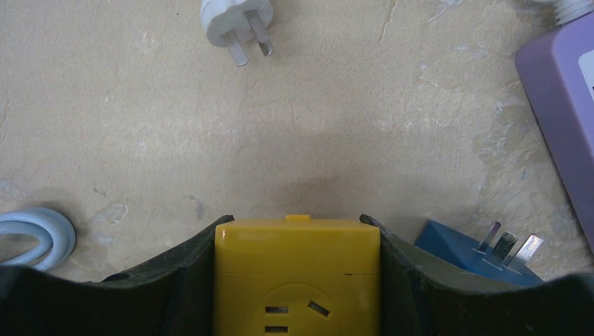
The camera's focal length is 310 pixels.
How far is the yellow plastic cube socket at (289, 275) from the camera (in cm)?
10.3
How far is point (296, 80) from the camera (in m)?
0.17
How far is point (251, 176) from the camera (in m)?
0.19
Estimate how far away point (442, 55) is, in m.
0.16
